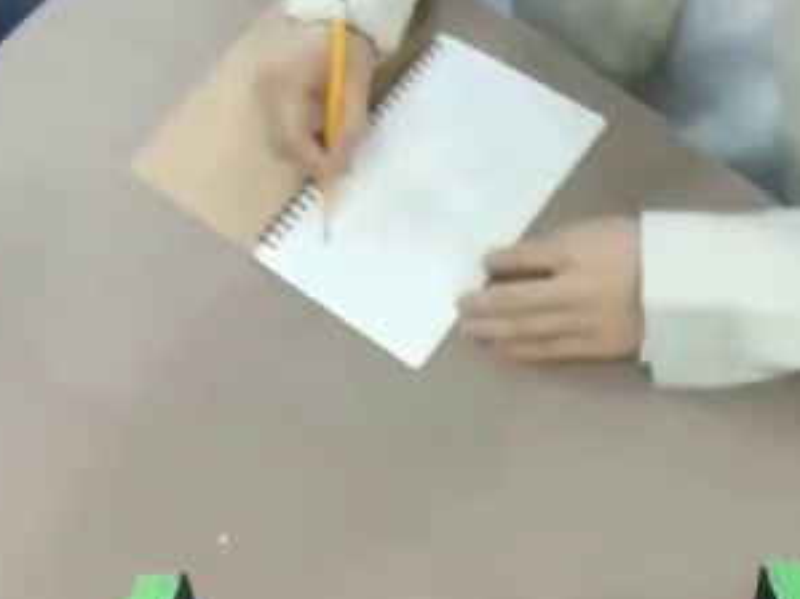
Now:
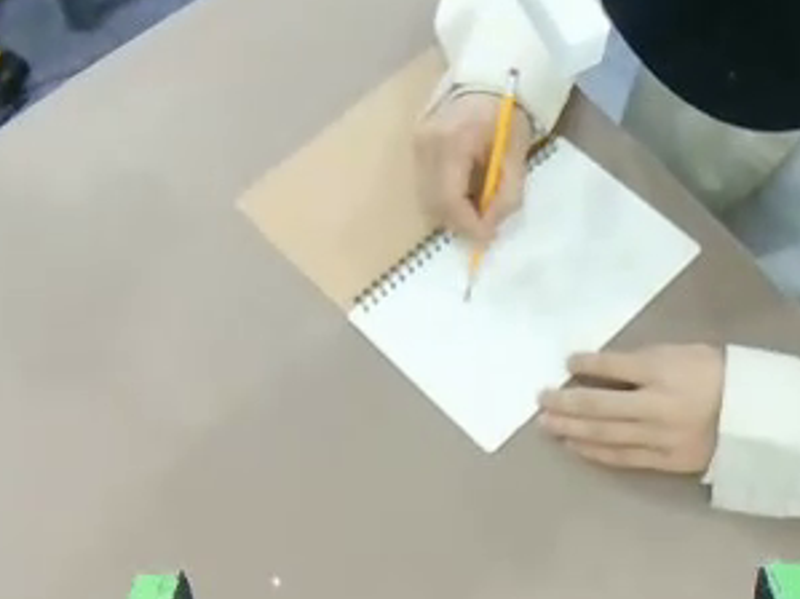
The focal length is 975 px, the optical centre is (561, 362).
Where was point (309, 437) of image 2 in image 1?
[235, 387]
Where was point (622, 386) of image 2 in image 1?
[537, 275]
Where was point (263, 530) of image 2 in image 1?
[204, 490]
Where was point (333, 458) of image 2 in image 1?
[261, 404]
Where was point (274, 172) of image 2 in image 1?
[166, 131]
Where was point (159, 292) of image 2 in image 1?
[71, 273]
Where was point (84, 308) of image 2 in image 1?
[3, 304]
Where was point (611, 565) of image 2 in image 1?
[558, 464]
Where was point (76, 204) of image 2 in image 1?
out of view
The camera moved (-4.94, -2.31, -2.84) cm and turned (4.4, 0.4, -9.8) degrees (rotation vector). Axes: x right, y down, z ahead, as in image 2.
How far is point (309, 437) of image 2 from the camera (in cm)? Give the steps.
In image 1: (235, 387)
Lens distortion: too large to triangulate
Depth by eye ≈ 62.0 cm
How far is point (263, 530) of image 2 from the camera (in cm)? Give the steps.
In image 1: (204, 490)
Lens distortion: too large to triangulate
Depth by eye ≈ 59.4 cm
